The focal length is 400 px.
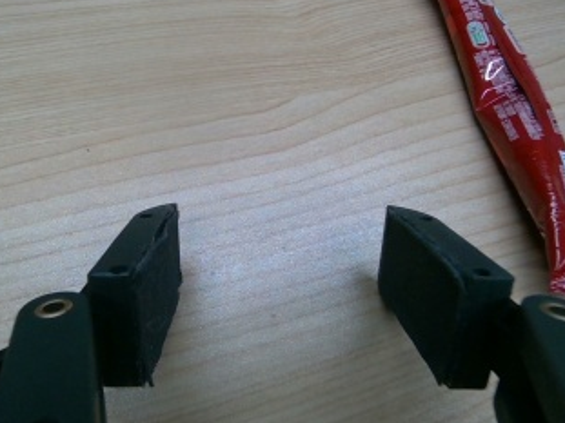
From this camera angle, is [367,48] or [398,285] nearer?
[398,285]

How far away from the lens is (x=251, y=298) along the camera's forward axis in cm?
11.0

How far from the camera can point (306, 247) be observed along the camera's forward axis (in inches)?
4.67

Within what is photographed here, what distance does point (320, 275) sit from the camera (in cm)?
11.5

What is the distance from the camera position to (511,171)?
135 millimetres

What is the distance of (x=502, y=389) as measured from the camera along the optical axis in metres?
0.069

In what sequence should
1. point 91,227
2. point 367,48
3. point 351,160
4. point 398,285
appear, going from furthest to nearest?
point 367,48 → point 351,160 → point 91,227 → point 398,285

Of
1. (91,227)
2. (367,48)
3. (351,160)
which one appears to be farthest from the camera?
(367,48)

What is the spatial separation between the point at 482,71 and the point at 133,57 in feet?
0.435

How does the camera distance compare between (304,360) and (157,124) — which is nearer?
(304,360)

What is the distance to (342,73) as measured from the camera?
157mm

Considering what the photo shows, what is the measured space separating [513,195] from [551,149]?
0.056 ft

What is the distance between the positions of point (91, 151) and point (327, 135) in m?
0.081

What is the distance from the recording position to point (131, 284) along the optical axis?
64 mm

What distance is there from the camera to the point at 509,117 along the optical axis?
0.139m

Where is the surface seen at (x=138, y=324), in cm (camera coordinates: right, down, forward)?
(-2.5, 2.0, 6.7)

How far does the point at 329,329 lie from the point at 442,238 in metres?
0.042

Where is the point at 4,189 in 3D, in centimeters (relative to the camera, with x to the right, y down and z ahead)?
(-8.9, -0.7, 11.7)

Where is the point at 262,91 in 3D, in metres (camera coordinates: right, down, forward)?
(-0.008, -0.045, 0.148)

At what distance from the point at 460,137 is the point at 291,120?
0.197 feet

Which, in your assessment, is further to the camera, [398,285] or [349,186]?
[349,186]

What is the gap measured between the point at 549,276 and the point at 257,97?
0.108 m

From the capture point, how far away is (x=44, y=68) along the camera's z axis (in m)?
0.145
